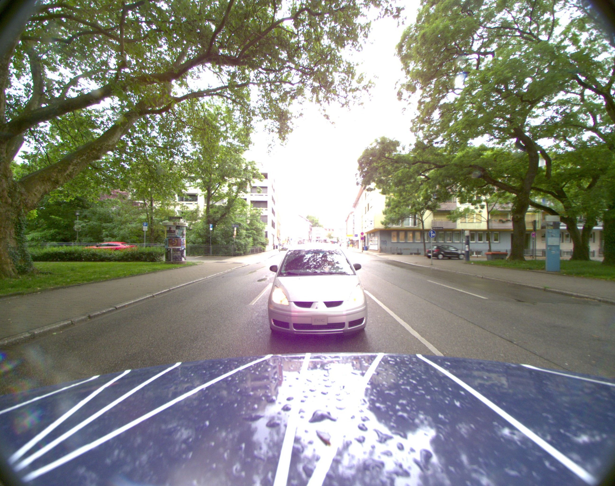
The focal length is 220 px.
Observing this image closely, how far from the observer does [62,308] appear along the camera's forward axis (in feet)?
18.0

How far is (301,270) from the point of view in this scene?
17.9ft

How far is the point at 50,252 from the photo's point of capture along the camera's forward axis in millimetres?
15820

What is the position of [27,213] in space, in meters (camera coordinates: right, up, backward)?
(-9.76, 1.10, -7.50)

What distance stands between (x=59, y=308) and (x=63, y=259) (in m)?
16.0

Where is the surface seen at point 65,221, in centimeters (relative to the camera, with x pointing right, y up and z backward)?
(-2731, 271, -2425)

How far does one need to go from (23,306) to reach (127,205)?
90.6 ft

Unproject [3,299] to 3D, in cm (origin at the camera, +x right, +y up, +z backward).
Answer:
(-797, -141, -563)

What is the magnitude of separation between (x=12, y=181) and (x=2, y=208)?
1410 mm

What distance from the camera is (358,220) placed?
65.8 metres

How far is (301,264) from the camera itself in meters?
5.43

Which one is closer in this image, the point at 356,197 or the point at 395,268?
the point at 395,268

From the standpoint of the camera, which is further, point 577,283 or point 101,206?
point 101,206

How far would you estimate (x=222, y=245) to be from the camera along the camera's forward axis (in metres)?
24.4

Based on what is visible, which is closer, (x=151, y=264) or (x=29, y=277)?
(x=29, y=277)

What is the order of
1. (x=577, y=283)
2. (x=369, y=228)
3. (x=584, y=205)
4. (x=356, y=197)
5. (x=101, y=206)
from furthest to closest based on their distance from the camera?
(x=356, y=197) > (x=369, y=228) > (x=101, y=206) > (x=584, y=205) > (x=577, y=283)

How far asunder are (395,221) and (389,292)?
66.7ft

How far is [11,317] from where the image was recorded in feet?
15.8

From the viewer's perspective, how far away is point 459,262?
1928 cm

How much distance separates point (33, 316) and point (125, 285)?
348cm

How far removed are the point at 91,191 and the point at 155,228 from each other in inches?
454

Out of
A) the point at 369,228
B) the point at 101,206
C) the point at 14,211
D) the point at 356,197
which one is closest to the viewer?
the point at 14,211

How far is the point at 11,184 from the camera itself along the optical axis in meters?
7.20
